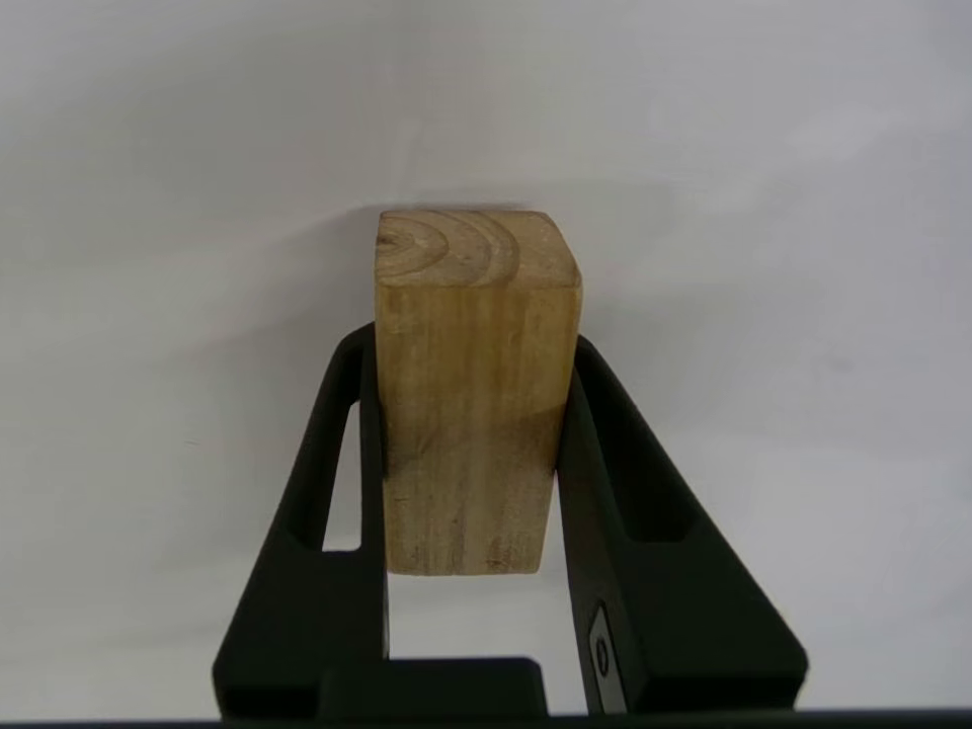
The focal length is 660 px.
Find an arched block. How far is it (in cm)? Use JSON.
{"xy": [471, 405], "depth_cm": 10.6}
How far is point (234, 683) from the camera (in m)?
0.06
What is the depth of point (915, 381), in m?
0.15
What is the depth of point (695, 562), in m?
0.07
